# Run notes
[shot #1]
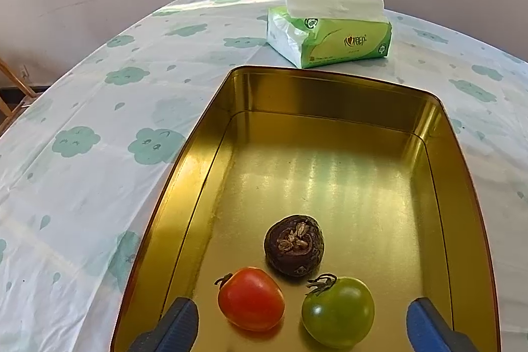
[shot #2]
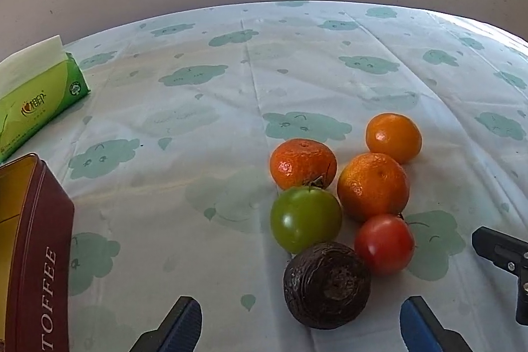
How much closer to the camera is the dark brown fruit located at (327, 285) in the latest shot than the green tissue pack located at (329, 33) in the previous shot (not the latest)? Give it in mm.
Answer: 170
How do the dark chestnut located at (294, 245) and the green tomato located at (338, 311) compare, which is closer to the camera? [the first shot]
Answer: green tomato
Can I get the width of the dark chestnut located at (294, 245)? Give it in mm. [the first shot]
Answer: 34
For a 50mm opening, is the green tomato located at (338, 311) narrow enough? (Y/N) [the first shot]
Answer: Y.
